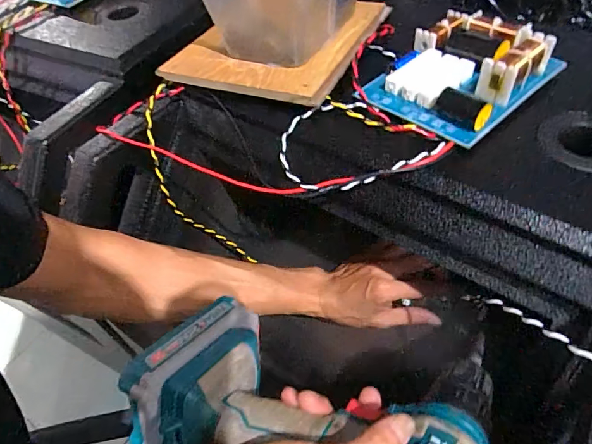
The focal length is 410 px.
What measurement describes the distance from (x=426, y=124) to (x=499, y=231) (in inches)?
4.09

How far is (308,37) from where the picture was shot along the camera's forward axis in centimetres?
42.3

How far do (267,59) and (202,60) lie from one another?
6.7cm

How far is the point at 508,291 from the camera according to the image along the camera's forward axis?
0.298m

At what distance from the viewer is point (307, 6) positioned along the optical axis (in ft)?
1.296

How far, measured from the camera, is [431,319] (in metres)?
0.431

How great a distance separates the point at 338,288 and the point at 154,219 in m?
0.218

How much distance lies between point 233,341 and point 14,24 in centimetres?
52.3

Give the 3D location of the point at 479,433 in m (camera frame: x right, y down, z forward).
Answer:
(0.107, 0.124, 0.234)

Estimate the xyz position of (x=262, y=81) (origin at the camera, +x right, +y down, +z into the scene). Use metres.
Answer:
(-0.029, -0.123, 0.365)

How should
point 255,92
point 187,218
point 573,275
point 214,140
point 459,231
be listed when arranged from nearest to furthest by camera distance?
1. point 573,275
2. point 459,231
3. point 255,92
4. point 214,140
5. point 187,218

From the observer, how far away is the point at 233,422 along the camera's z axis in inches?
9.83

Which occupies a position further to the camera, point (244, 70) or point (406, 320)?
point (406, 320)

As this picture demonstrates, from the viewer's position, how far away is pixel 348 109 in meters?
0.354

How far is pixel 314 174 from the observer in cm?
35.3

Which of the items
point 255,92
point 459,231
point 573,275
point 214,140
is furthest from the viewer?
point 214,140

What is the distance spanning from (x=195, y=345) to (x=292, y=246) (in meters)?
0.288

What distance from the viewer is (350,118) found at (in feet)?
1.152

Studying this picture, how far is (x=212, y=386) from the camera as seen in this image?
0.263 meters

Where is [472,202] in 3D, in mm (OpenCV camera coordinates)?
(125, -14, 291)

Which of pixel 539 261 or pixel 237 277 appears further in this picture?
pixel 237 277

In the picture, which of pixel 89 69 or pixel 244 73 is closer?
pixel 244 73

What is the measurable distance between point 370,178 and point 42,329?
104.0cm
